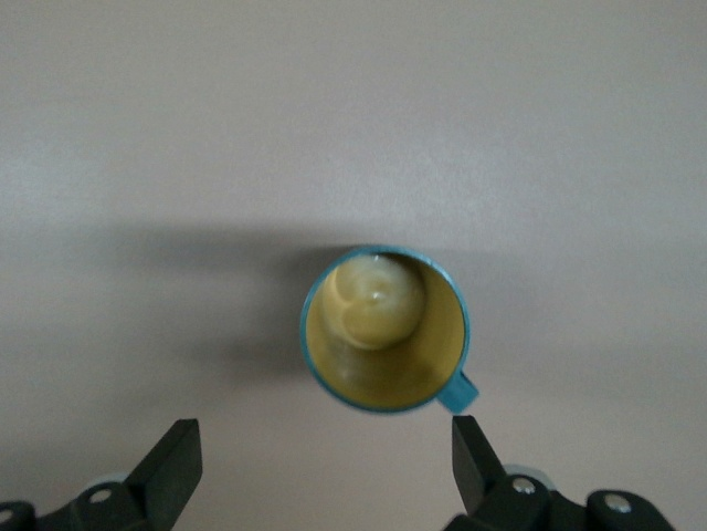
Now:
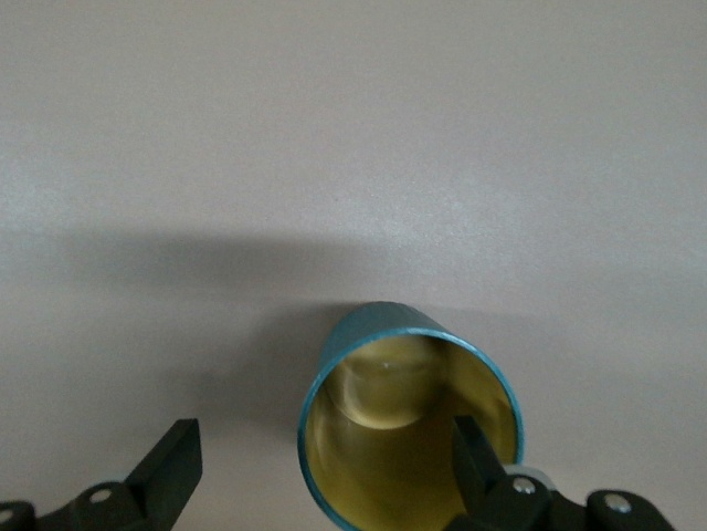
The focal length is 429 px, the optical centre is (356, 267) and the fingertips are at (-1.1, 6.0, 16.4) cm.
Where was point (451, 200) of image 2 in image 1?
[424, 157]
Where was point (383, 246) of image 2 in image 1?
[367, 197]
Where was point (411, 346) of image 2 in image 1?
[395, 278]
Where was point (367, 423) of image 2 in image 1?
[361, 345]
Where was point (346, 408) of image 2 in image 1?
[344, 336]
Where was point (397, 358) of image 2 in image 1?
[383, 290]
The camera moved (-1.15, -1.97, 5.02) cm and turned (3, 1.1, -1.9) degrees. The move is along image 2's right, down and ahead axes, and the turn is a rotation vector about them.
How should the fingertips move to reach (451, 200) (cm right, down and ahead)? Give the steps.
Match in image 1: (424, 157)
Lens distortion: small
Corrected for the turn = (424, 157) rotated by (-3, -1.1, 1.9) degrees = (418, 183)
Disparity in x = 418 − 451 = -33 px
Pixels from centre = 418 − 356 = 62 px
Depth = (focal length × move right − pixels from centre × move ahead) ÷ disparity = (429 × (-1.15) − 62 × 5.02) ÷ (-33) = (-493.35 − 311.24) ÷ (-33) = -804.59 ÷ (-33) = 24.4 cm
Right of the camera = (x − centre x) × depth ÷ focal length = (451 − 356) × 24.4 ÷ 429 = 5.4 cm
Down from the camera = (y − centre y) × depth ÷ focal length = (200 − 267) × 24.4 ÷ 429 = -3.8 cm
From the fingertips = (right, down, depth) − fingertips = (5.4, -3.8, 24.4) − (-1.1, 6.0, 16.4) = (6.5, -9.8, 8.0) cm
Between the fingers? no
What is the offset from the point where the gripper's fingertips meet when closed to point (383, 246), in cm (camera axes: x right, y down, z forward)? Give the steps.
Match in image 1: (367, 197)
Lens distortion: small
Corrected for the turn = (367, 197) rotated by (-3, -1.1, 1.9) degrees = (361, 220)
Disparity in y = 220 − 246 = -26 px
Pixels from centre = 220 − 267 = -47 px
Depth = (focal length × move down − pixels from centre × move ahead) ÷ disparity = (429 × (-1.97) − (-47) × 5.02) ÷ (-26) = (-845.13 − (-235.94)) ÷ (-26) = -609.19 ÷ (-26) = 23.4 cm
Right of the camera = (x − centre x) × depth ÷ focal length = (383 − 356) × 23.4 ÷ 429 = 1.5 cm
Down from the camera = (y − centre y) × depth ÷ focal length = (246 − 267) × 23.4 ÷ 429 = -1.1 cm
From the fingertips = (right, down, depth) − fingertips = (1.5, -1.1, 23.4) − (-1.1, 6.0, 16.4) = (2.6, -7.1, 7.0) cm
Between the fingers? no
